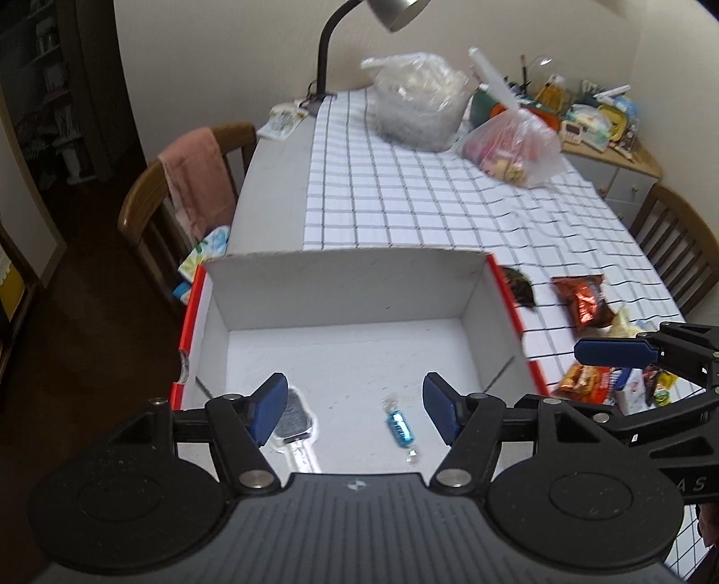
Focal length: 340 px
[INFO] red-edged box position in the image: (342,288)
